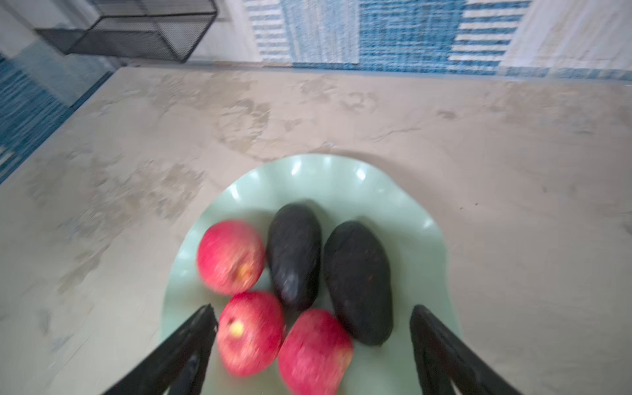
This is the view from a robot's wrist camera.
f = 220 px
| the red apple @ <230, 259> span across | 5 cm |
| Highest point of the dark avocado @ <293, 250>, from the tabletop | 5 cm |
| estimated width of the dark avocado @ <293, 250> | 5 cm |
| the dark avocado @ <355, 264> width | 5 cm |
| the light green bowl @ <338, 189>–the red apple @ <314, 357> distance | 14 cm |
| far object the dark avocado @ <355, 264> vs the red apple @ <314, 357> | the dark avocado |
